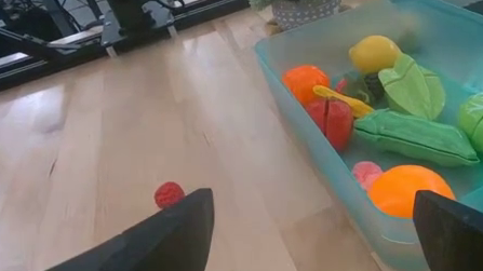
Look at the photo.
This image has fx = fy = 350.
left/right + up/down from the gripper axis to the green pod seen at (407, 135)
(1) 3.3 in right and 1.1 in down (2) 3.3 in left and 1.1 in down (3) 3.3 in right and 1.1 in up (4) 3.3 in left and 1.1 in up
(1) 3.3 in right and 1.1 in down
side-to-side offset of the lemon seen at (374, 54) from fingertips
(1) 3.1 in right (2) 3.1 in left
(1) 3.1 in right
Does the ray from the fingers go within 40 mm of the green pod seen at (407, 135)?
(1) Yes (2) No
(2) No
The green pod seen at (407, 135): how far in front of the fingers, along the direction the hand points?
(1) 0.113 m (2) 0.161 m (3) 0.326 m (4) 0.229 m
(2) 0.161 m
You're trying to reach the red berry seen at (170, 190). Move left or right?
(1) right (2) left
(2) left
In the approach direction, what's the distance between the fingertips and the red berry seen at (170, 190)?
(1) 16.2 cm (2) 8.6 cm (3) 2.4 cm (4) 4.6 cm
(1) 16.2 cm
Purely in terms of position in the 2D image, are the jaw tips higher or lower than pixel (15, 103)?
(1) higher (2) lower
(2) lower
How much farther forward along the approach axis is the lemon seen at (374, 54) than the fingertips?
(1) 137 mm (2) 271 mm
(2) 271 mm
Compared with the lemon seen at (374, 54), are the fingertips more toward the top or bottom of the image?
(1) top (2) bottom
(2) bottom
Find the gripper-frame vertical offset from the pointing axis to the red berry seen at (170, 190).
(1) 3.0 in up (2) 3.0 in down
(2) 3.0 in down
